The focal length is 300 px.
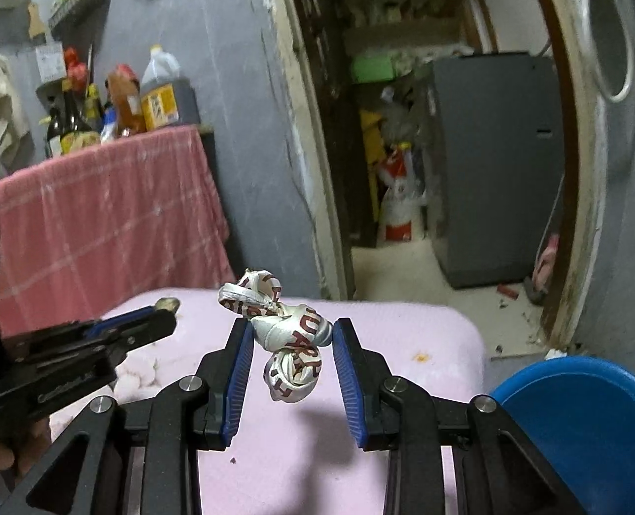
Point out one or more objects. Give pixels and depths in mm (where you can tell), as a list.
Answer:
- basin (587,433)
- red checked cloth (94,226): 372 mm
- scrap (167,303): 192 mm

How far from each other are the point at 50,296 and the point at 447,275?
3.905ft

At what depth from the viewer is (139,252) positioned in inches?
18.19

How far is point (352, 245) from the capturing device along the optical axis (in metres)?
1.63

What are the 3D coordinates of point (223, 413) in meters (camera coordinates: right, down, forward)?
(-0.023, 0.040, 0.067)

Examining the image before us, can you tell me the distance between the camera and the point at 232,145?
2.234 feet

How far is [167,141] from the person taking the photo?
0.52 metres

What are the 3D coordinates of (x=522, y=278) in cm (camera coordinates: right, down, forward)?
(82.5, 8.8, 100.9)

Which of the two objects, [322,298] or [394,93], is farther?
[394,93]

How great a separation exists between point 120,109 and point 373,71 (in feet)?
4.50

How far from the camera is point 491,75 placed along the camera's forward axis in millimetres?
729

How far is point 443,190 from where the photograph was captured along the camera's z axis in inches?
39.85

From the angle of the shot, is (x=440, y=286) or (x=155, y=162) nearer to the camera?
(x=155, y=162)

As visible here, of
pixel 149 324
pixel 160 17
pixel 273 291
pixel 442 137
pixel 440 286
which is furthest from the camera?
pixel 440 286

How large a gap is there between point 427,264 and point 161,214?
1.16 metres

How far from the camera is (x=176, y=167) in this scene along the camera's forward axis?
54.3 cm

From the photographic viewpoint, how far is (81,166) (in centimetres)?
33.7

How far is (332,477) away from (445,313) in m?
0.19
